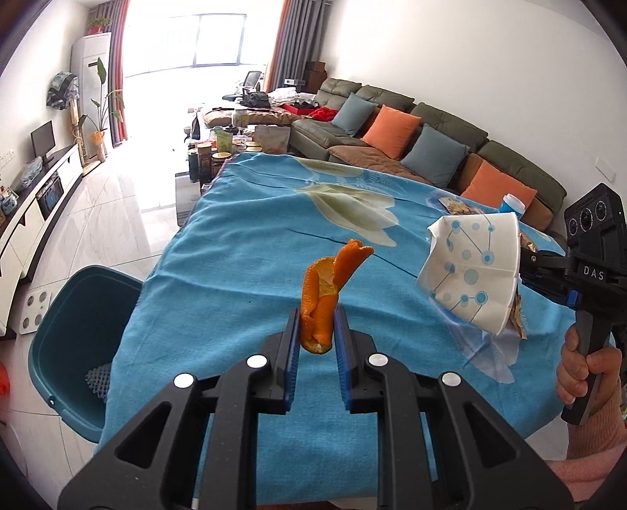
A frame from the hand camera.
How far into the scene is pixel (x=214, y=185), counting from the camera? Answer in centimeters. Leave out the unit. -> 31.4
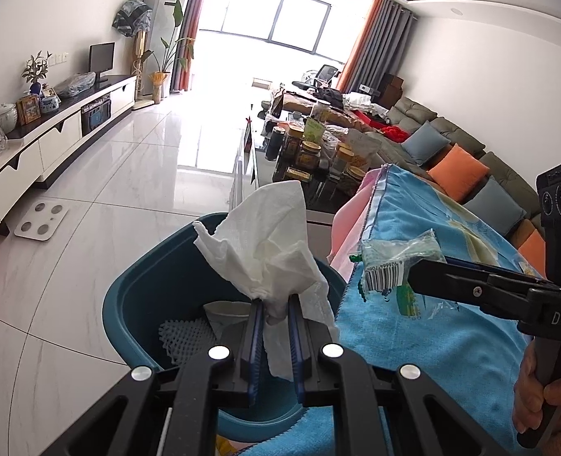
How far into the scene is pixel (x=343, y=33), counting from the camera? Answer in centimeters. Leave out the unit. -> 376.5
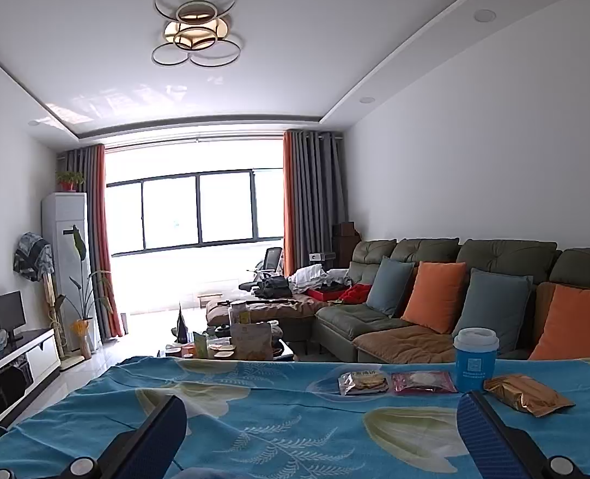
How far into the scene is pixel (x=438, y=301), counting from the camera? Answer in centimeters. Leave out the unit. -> 172.6
